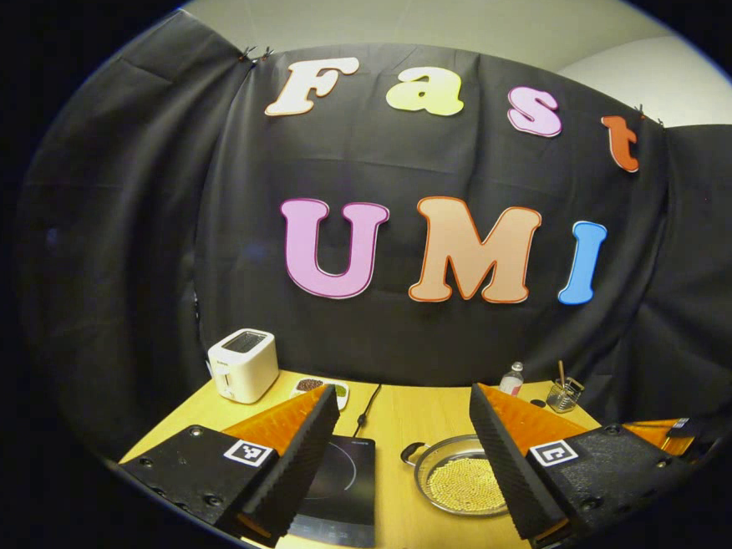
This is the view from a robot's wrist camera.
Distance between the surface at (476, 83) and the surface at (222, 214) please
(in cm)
89.6

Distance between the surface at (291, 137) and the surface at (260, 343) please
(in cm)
65.7

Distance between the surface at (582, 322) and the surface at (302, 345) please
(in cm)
88.2

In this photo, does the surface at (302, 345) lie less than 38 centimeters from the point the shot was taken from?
No

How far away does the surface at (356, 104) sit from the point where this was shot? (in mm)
612

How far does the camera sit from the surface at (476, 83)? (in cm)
53.7

